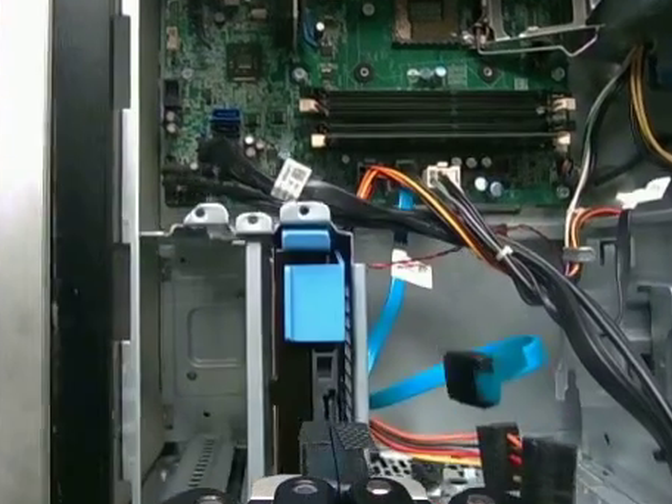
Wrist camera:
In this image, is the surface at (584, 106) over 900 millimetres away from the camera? No
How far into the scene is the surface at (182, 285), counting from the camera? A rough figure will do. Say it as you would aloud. Three hundred forty-nine millimetres
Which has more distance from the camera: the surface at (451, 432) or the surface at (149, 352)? The surface at (451, 432)
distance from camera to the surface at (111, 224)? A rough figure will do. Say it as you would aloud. One hundred eighty-three millimetres
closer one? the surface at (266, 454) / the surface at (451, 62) The surface at (266, 454)
